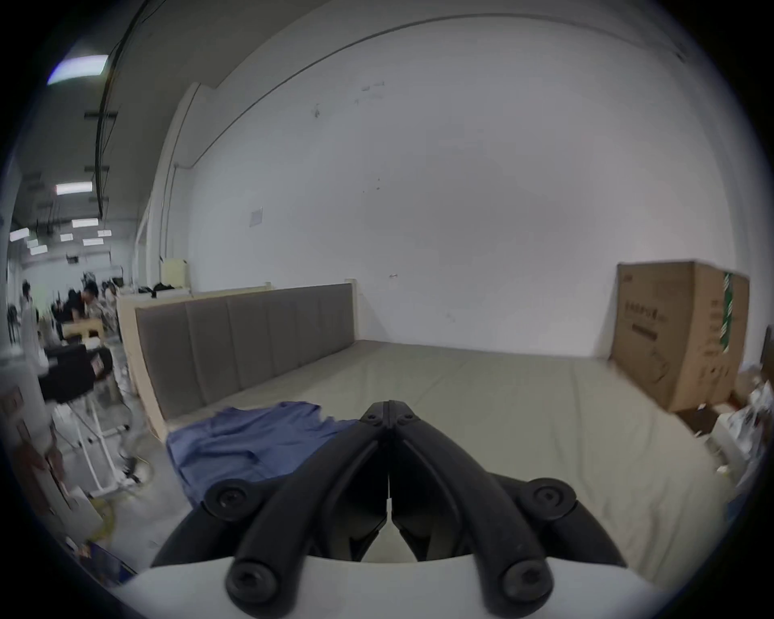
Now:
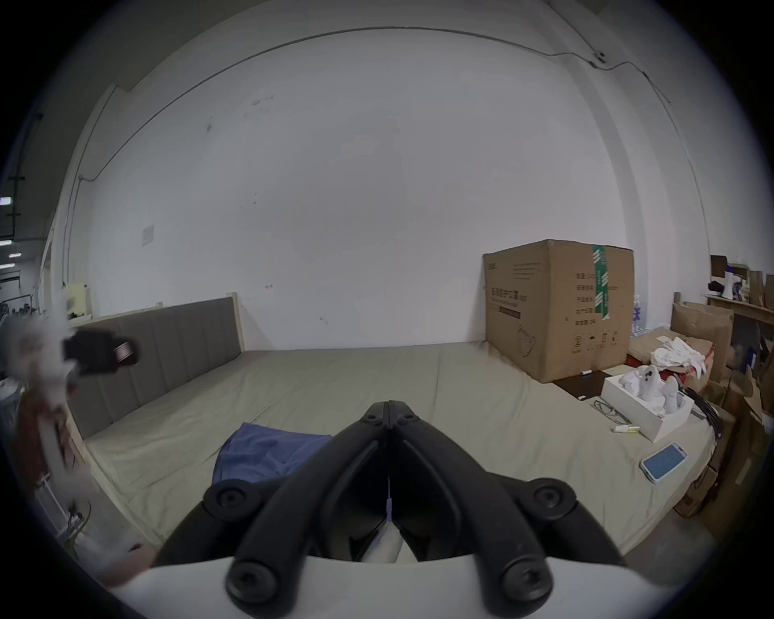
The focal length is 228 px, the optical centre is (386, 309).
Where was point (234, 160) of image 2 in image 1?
[349, 145]
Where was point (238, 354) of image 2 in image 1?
[351, 343]
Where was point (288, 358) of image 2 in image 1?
[410, 353]
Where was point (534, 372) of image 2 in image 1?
[662, 400]
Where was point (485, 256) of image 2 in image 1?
[620, 266]
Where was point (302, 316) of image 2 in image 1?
[427, 310]
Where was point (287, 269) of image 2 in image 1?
[414, 259]
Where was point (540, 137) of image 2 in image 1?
[657, 136]
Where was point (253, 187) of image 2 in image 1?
[374, 172]
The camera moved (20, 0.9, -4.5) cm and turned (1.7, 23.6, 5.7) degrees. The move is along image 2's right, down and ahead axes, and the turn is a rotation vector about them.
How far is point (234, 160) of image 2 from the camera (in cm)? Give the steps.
In image 1: (349, 145)
Lens distortion: too large to triangulate
Depth ≈ 115.3 cm
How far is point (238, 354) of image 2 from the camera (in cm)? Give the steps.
In image 1: (351, 343)
Lens distortion: too large to triangulate
Depth ≈ 121.2 cm
